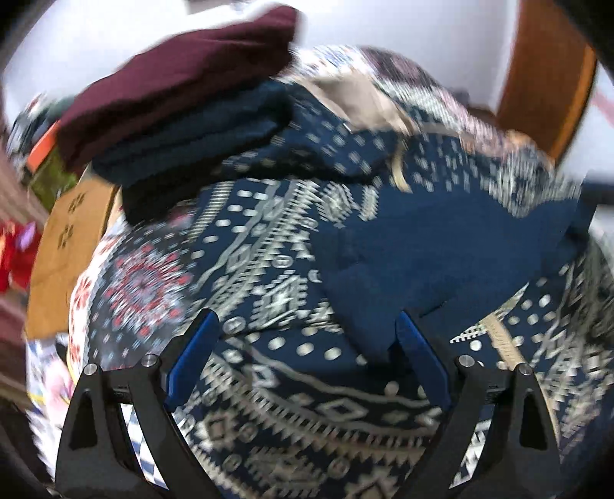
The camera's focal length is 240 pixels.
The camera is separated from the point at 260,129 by 22 centimeters.
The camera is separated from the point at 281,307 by 16 centimeters.
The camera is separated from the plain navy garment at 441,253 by 16 centimeters.
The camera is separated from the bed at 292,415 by 11 centimeters.
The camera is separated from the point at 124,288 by 18 centimeters.
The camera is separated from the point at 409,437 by 8 centimeters.
